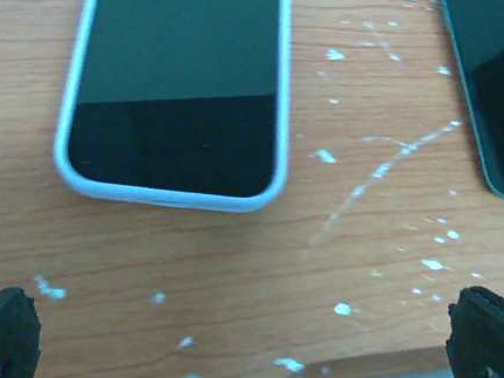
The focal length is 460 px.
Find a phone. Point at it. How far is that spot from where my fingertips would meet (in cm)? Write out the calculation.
Where the fingertips would meet: pixel (242, 316), depth ≈ 9.5 cm
Phone: pixel (174, 118), depth ≈ 15.5 cm
Ahead = object depth − fingertip depth = 15.5 − 9.5 = 6.0 cm
Right of the fingertips ≈ -2.2 cm
Down from the fingertips ≈ -4.5 cm
Total distance = √(ahead² + right² + down²) = √(6.0² + (-2.2)² + (-4.5)²) = 7.8 cm
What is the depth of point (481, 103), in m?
0.190
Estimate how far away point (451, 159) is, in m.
0.188
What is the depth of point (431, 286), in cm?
16.8
